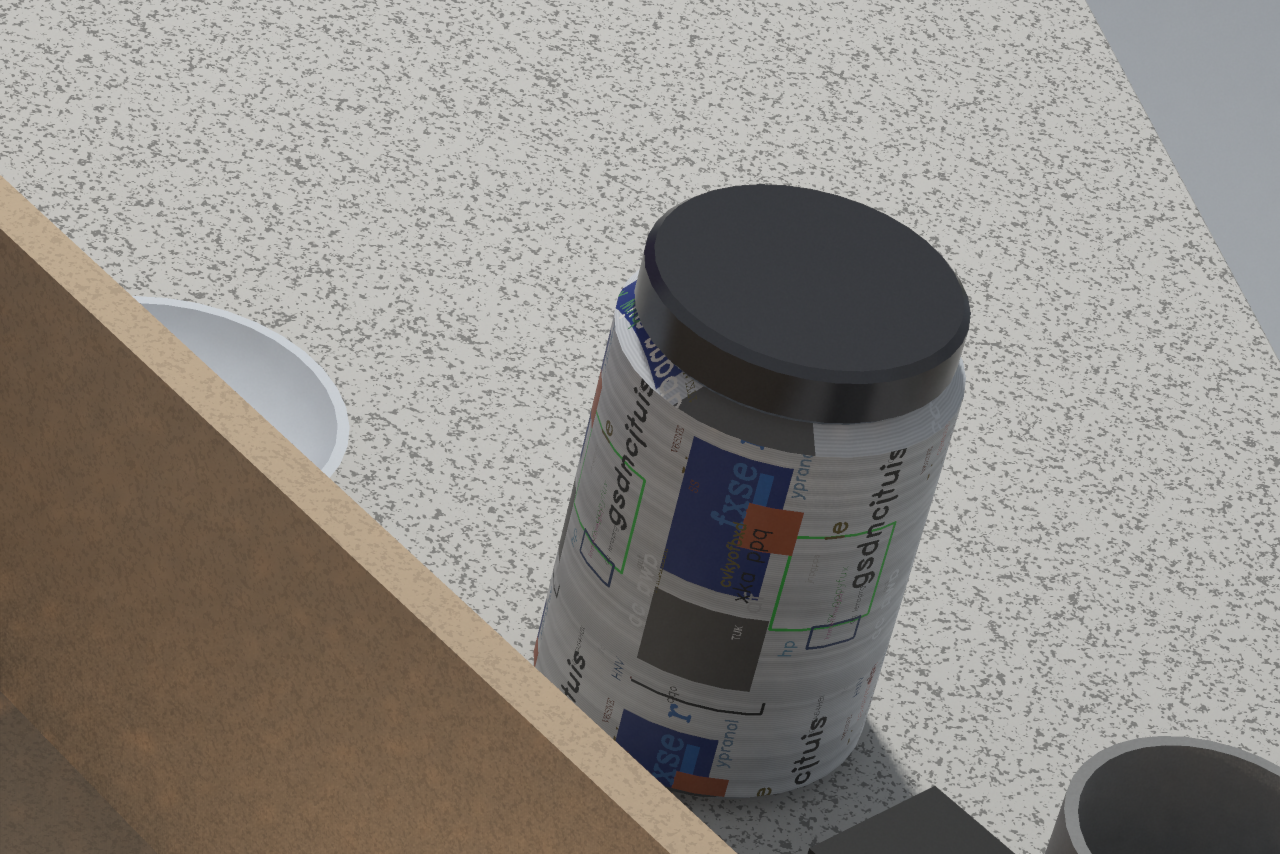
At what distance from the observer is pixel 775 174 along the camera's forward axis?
1226 millimetres

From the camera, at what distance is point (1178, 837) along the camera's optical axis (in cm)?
92.8

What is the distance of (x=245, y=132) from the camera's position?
118.8 cm

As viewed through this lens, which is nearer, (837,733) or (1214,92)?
(837,733)

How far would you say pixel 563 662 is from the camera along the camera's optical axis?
1.00 metres

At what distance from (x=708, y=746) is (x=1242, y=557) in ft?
0.67

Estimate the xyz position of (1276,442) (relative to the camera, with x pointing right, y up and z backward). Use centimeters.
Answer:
(17.6, -0.4, -116.7)

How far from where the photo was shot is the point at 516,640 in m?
1.03

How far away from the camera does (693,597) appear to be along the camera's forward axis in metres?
0.96

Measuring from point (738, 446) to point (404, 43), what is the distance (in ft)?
1.13

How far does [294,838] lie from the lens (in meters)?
0.90

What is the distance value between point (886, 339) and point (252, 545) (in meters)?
0.15

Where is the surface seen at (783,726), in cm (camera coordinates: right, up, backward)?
(3.3, -7.0, -98.3)

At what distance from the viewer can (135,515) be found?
0.91 meters

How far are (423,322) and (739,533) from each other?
20.9cm

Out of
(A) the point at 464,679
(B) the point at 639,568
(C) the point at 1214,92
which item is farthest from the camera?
(C) the point at 1214,92

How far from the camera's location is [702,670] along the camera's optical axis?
970 millimetres

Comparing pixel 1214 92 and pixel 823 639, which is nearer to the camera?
pixel 823 639

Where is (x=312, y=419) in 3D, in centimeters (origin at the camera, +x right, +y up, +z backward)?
(-8.3, 0.2, -106.3)

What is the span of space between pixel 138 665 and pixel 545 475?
0.620 ft

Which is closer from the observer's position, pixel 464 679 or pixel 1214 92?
pixel 464 679

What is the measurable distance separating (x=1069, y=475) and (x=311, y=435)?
21.2cm

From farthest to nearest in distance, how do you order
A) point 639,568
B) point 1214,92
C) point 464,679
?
point 1214,92 → point 639,568 → point 464,679
